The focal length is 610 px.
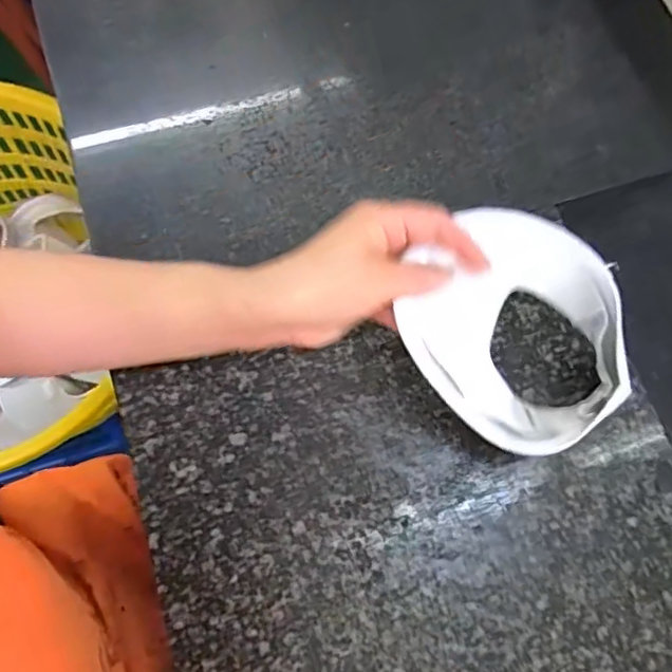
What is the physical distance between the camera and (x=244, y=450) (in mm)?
399

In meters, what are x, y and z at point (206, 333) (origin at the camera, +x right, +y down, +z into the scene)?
(-0.073, -0.001, 0.343)

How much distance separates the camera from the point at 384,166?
0.47 m

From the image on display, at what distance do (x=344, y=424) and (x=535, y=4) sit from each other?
0.40 meters

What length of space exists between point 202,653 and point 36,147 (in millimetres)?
700

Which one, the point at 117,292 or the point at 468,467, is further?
the point at 468,467

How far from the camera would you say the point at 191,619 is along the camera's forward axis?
36.6cm

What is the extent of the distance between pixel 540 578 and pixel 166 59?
0.48 meters

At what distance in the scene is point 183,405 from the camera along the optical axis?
408 millimetres

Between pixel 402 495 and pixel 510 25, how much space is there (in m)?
0.40

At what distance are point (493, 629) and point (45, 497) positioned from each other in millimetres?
355

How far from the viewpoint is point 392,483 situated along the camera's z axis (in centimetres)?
39.7

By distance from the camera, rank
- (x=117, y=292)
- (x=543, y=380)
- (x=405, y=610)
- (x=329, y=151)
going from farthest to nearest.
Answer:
(x=329, y=151), (x=543, y=380), (x=405, y=610), (x=117, y=292)

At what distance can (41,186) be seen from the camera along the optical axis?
0.88 metres

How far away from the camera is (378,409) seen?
411 millimetres

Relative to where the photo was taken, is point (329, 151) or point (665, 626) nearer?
point (665, 626)

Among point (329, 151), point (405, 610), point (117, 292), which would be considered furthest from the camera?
point (329, 151)

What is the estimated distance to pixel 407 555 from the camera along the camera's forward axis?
0.38 meters

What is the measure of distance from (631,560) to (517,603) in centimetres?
7.9

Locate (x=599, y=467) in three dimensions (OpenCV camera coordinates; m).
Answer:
(0.176, 0.088, 0.405)

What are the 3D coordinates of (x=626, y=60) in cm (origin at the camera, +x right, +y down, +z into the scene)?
(24.3, -23.1, 50.9)

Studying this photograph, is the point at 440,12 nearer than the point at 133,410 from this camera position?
No

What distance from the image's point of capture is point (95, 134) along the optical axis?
51.1 centimetres
